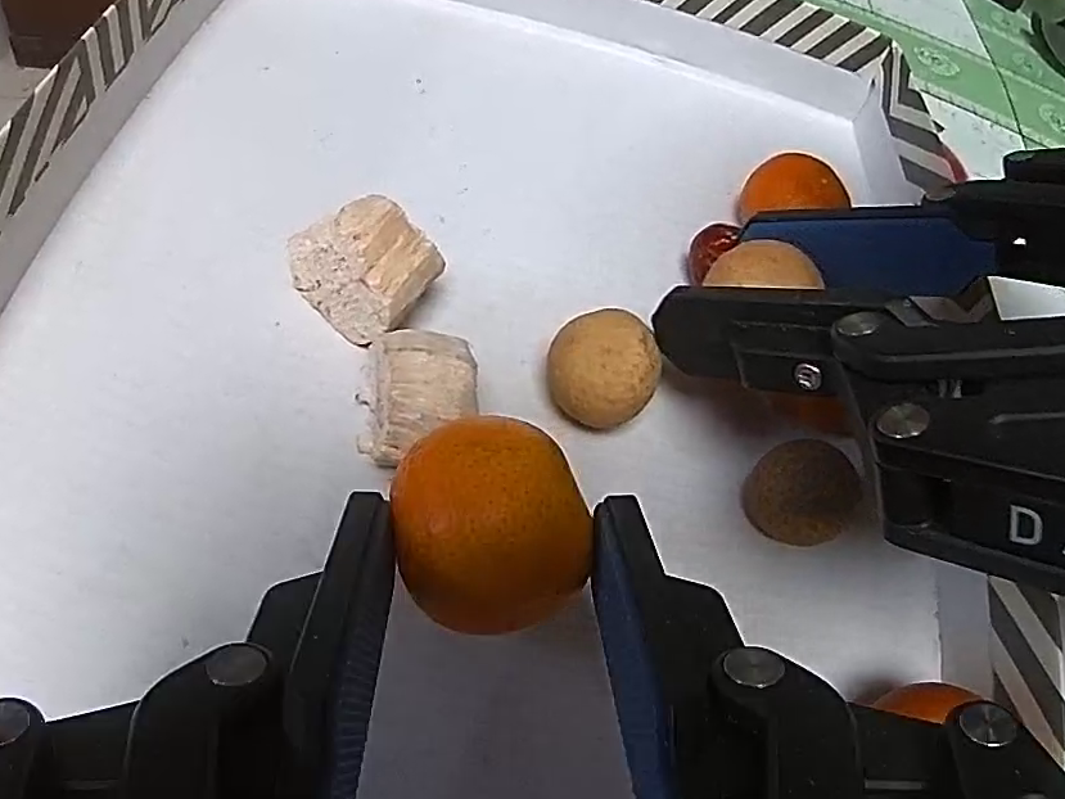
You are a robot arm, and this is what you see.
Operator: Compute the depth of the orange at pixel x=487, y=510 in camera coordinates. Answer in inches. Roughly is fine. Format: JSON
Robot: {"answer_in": 4}
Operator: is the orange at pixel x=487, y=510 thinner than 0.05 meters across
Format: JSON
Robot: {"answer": true}
